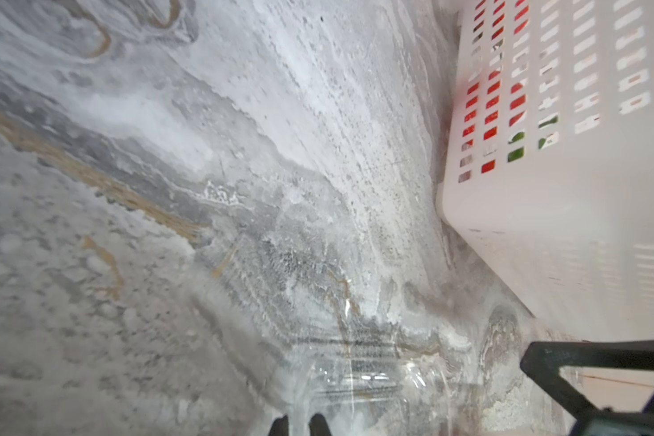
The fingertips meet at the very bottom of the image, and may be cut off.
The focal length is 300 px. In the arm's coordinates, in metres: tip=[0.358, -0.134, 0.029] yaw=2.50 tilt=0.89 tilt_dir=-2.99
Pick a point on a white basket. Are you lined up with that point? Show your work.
White basket: pixel (590, 209)
Where the gripper would land if lowered vertically: (272, 414)
Offset right in the image ≈ 0.115 m
Offset up in the image ≈ 0.073 m
Image right, in the arm's axes = (cos(yaw), sin(yaw)) = (cos(2.50), sin(2.50)) = (-0.801, 0.598)
Image up, in the arm's axes = (-sin(yaw), cos(yaw)) = (-0.598, -0.801)
Move = offset right × image right + offset up × image up = 0.115 × (-0.801, 0.598) + 0.073 × (-0.598, -0.801) = (-0.136, 0.010) m
New position = tip + move = (0.358, -0.134) + (-0.136, 0.010) = (0.222, -0.124) m
Distance to move = √((-0.136)² + 0.010²) = 0.136 m
Lined up (within 0.02 m)? 0.136 ≥ 0.02, so no
